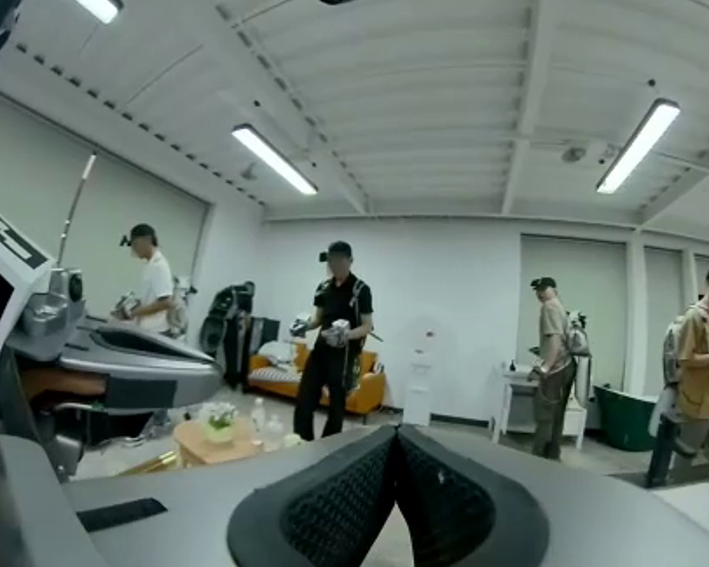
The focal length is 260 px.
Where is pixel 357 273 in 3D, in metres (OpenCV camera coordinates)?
(0.034, -0.145, 3.642)

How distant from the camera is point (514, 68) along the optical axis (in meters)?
1.278

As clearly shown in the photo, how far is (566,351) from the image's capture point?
1548mm

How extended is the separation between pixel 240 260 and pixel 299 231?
1033mm

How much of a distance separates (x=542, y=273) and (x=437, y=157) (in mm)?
1884

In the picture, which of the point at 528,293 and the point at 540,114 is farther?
the point at 528,293

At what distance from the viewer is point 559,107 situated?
1412 millimetres

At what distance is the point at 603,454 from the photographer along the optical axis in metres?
1.552

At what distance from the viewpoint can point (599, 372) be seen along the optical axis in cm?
224.0

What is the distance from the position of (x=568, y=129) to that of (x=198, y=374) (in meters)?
2.646

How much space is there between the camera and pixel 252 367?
131.01 inches

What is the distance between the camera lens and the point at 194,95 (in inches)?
78.42

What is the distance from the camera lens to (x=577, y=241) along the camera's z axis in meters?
2.639

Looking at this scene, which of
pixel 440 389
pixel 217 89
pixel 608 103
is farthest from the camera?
pixel 440 389

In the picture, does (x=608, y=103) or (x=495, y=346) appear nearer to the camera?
(x=608, y=103)

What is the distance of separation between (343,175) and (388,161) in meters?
0.556

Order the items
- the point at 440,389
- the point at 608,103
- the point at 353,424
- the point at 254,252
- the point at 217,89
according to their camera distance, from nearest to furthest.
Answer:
the point at 608,103 → the point at 217,89 → the point at 353,424 → the point at 440,389 → the point at 254,252

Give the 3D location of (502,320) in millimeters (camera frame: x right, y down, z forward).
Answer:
(1718, 421, 2772)

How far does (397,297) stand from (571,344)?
211.6cm

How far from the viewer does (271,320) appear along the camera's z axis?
388.7cm

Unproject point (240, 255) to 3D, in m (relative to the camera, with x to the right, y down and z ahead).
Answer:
(-1.791, -0.444, 4.072)

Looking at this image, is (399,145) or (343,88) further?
(399,145)

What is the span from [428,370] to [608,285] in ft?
8.311
